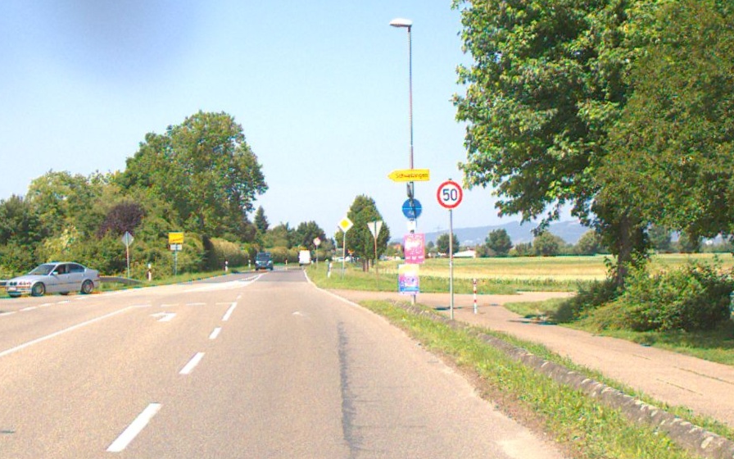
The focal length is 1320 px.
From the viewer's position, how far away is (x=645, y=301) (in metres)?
28.7

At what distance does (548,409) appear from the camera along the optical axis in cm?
1191

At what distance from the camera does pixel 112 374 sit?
15.3 m

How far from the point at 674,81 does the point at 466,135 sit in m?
11.1

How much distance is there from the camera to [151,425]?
11135mm

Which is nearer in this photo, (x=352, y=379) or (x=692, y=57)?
(x=352, y=379)

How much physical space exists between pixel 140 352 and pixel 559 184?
17513mm

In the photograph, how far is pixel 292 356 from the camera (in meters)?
18.0

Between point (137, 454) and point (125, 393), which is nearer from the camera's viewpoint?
point (137, 454)

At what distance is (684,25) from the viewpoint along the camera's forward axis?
22873mm

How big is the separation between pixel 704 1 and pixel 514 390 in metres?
10.6

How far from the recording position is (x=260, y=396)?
13.2 metres

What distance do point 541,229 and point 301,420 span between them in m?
24.8

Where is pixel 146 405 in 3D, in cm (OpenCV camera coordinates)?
(-209, 159, 1248)

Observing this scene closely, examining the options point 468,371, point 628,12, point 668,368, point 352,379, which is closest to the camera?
point 352,379

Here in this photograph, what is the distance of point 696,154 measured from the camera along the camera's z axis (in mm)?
21578

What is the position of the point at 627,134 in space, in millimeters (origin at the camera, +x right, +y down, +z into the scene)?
(4761, -1653, 24222)

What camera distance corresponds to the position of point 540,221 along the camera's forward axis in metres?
35.9

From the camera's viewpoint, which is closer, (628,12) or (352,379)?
(352,379)

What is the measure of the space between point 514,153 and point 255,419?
75.8 feet

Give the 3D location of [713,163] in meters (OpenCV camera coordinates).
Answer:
(5.52, -1.00, 21.16)

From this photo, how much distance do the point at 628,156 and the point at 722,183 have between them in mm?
1871

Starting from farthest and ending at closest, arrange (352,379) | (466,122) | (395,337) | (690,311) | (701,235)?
1. (466,122)
2. (690,311)
3. (701,235)
4. (395,337)
5. (352,379)
